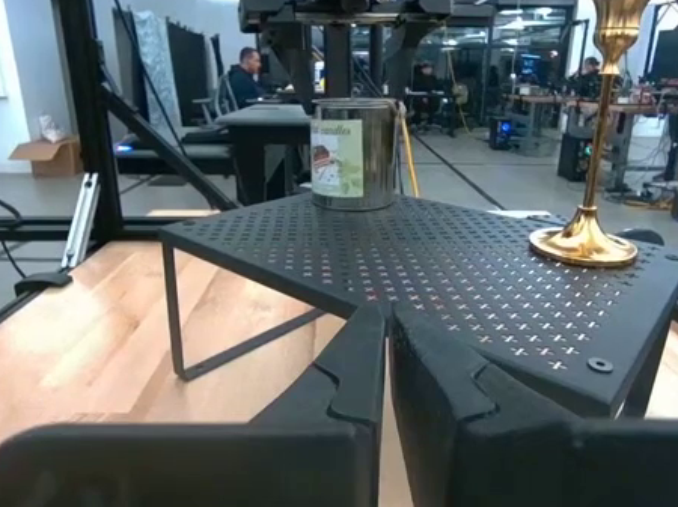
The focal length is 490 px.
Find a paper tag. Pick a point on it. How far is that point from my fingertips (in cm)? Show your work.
Where the fingertips would meet: at (388, 323), depth ≈ 10.9 cm
Paper tag: at (336, 170), depth ≈ 40.0 cm
Ahead = object depth − fingertip depth = 40.0 − 10.9 = 29.1 cm
Right of the fingertips ≈ -1.4 cm
Down from the fingertips ≈ -7.5 cm
Straight-line distance = √(ahead² + right² + down²) = √(29.1² + (-1.4)² + (-7.5)²) = 30.1 cm
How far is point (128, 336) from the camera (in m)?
0.49
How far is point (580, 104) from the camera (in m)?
4.78
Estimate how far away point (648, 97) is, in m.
3.67
